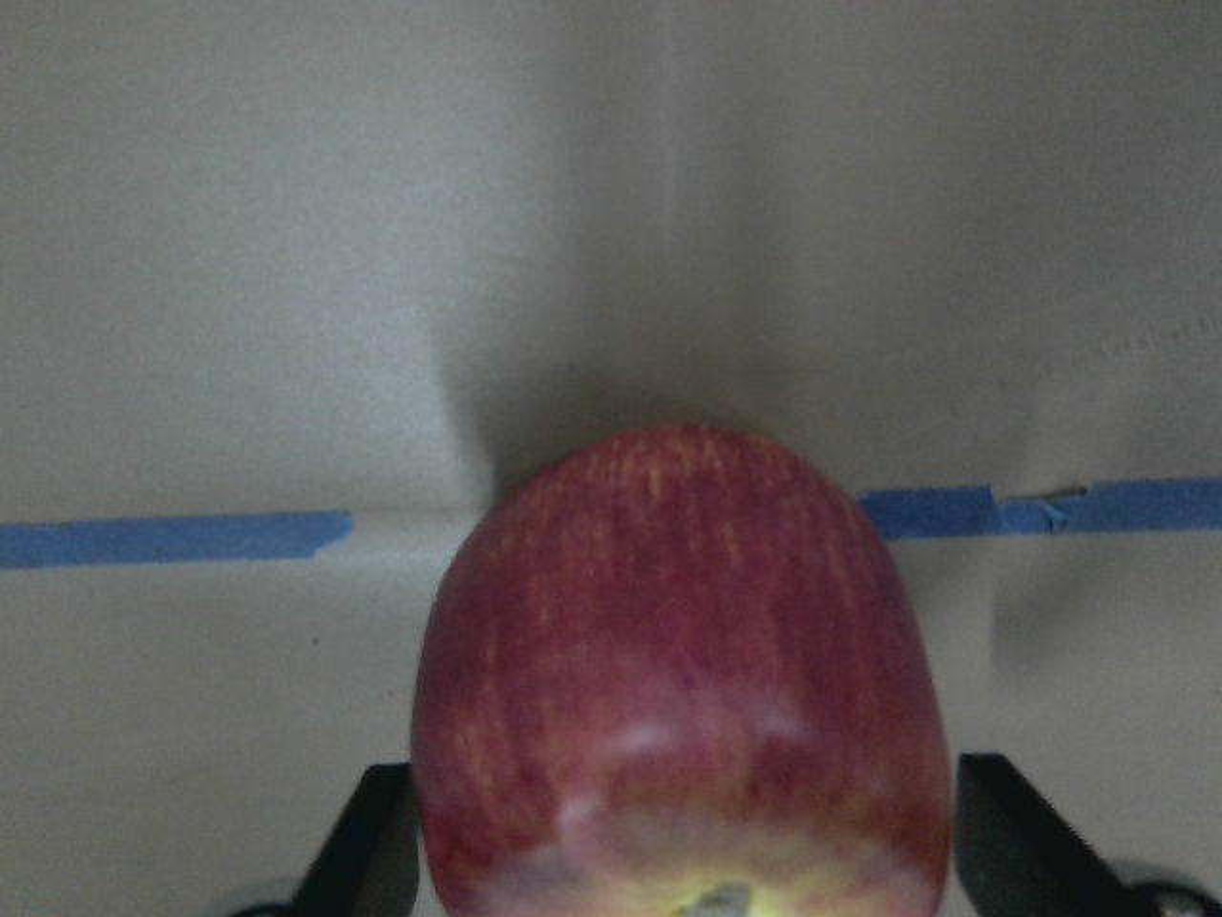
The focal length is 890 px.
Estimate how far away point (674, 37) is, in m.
0.121
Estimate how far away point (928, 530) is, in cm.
15.3
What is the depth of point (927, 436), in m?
0.145
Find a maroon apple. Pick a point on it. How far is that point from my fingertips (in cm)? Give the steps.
Where the fingertips would meet: at (680, 778), depth ≈ 16.0 cm
Maroon apple: at (676, 717), depth ≈ 9.4 cm
Ahead = object depth − fingertip depth = 9.4 − 16.0 = -6.6 cm
Right of the fingertips ≈ -0.5 cm
Down from the fingertips ≈ -3.0 cm
Total distance = √(ahead² + right² + down²) = √((-6.6)² + (-0.5)² + (-3.0)²) = 7.3 cm
